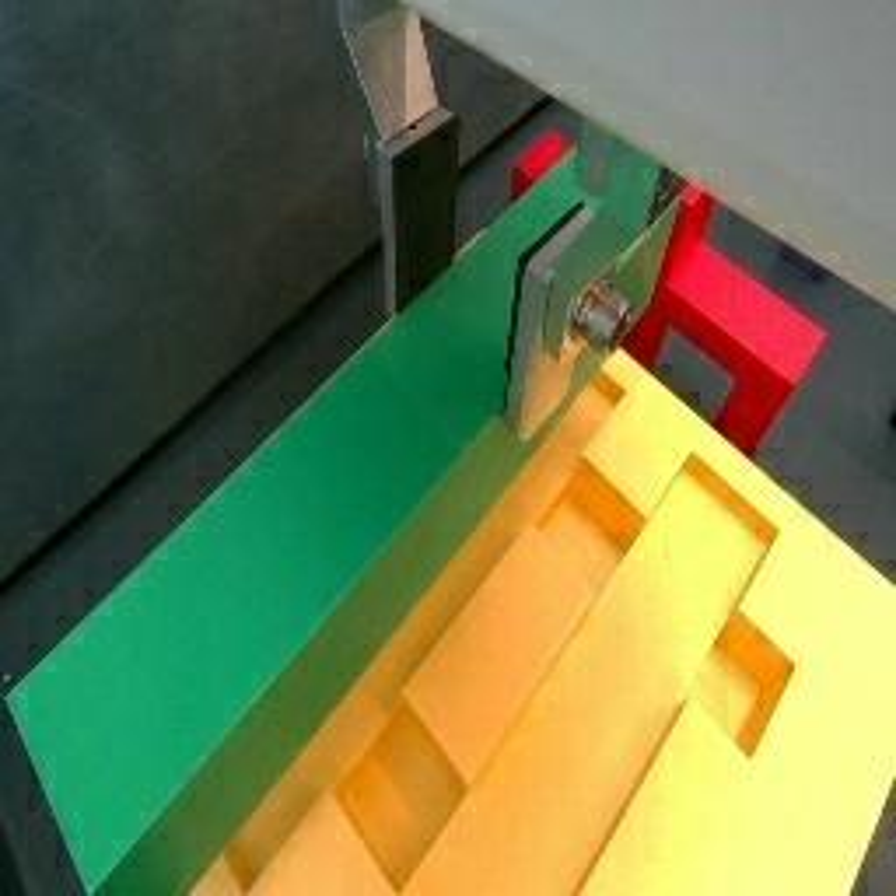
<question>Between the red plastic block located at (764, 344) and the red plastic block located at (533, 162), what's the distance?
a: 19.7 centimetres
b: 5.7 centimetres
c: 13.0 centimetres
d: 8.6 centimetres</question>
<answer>c</answer>
